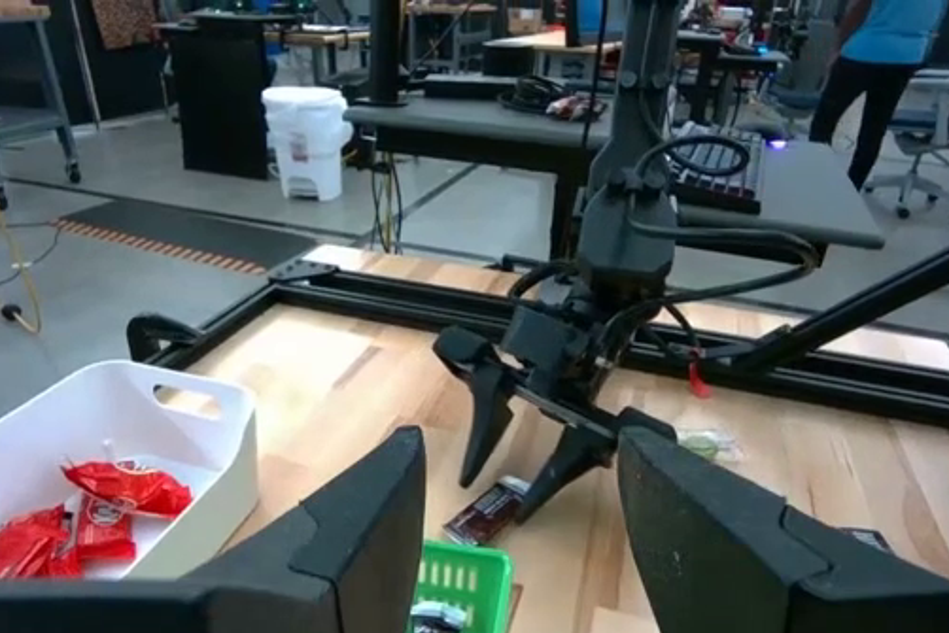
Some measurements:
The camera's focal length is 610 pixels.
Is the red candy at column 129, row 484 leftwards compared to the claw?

Yes

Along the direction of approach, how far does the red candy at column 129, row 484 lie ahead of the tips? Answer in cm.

24.5

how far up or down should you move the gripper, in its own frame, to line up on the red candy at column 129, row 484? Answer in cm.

down: 16.5

